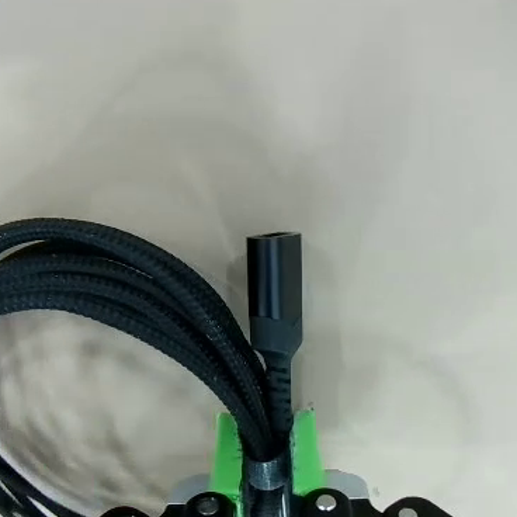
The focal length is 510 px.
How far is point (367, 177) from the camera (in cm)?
13.8
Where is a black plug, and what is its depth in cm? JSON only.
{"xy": [273, 253], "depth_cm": 13.2}
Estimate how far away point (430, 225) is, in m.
0.142
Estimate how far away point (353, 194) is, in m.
0.140
